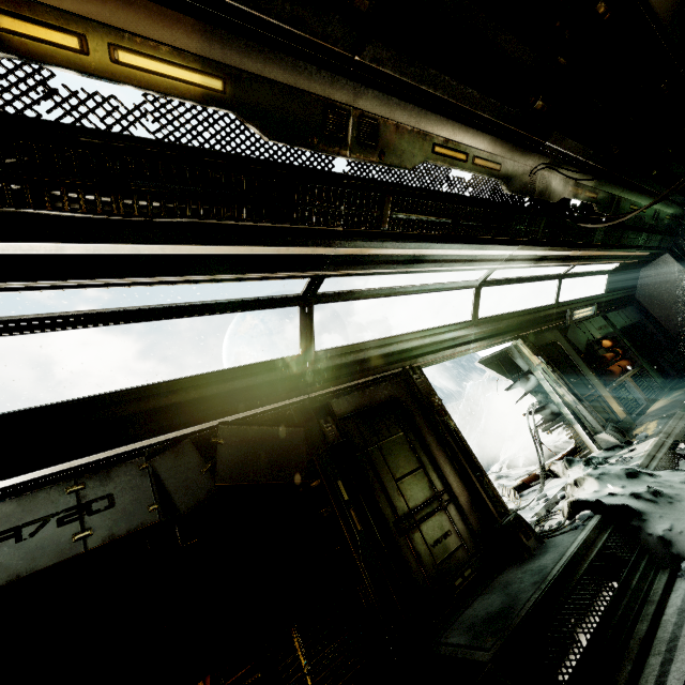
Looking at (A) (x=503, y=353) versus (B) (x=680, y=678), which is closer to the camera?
(B) (x=680, y=678)

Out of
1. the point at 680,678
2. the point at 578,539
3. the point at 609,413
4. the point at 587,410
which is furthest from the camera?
the point at 609,413

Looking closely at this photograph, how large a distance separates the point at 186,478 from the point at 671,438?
25.1ft

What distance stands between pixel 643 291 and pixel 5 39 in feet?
54.7

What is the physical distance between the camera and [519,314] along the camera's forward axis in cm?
731

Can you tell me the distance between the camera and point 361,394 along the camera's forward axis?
185 inches

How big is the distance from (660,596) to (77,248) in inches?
217

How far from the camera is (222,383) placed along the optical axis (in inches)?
139

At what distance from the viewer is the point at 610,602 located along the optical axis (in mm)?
3131

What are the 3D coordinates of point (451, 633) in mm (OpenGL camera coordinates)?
(1051, -2810, -3312)

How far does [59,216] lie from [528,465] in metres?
12.7

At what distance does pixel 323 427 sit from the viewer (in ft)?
13.8

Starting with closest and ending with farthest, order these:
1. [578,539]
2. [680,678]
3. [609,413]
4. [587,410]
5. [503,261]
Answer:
[680,678], [578,539], [503,261], [587,410], [609,413]

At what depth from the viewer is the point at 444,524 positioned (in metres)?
4.21

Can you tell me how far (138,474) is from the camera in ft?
10.1

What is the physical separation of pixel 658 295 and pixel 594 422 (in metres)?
9.03

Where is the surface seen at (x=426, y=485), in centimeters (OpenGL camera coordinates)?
(108, -184, -441)

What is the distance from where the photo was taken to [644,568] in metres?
3.46

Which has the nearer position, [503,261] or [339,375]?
[339,375]

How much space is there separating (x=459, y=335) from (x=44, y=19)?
229 inches

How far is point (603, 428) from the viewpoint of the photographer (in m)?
6.61

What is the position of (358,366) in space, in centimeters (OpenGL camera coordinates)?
(21, -33, -468)

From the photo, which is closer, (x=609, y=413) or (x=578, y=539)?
(x=578, y=539)
